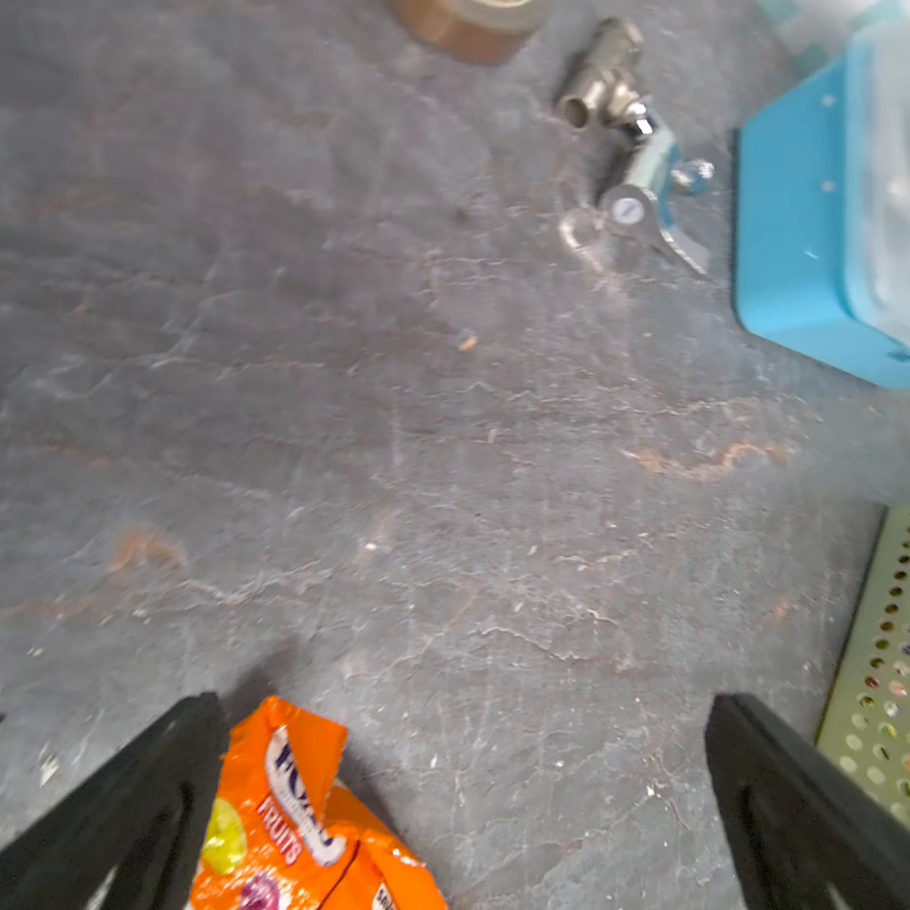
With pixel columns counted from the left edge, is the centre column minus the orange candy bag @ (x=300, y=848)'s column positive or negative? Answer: positive
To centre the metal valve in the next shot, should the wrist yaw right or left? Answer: right
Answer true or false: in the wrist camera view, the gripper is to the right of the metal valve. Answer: false
